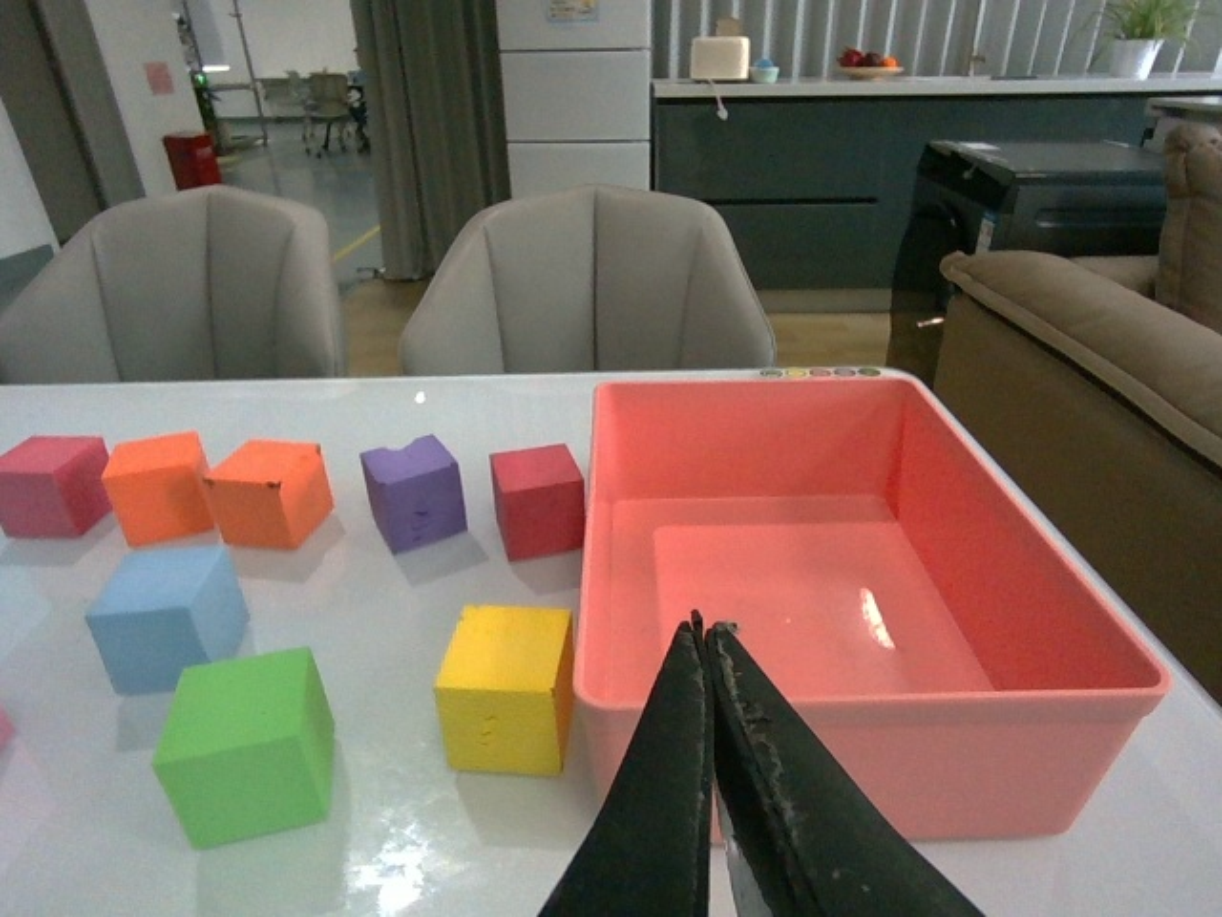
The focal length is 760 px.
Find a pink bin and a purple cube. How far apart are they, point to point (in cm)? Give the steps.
Pink bin: pixel (825, 514), depth ≈ 59.8 cm
Purple cube: pixel (413, 482), depth ≈ 54.6 cm
Gap across the image ≈ 31.2 cm
Depth gap = 59.8 - 54.6 = 5.2 cm
Distance = √(gap across the image² + depth gap²) = √(31.2² + 5.2²) = 31.6 cm
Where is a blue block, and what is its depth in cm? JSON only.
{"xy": [172, 612], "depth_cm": 42.2}
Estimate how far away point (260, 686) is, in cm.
36.6
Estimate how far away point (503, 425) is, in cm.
76.1
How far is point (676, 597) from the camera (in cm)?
52.0
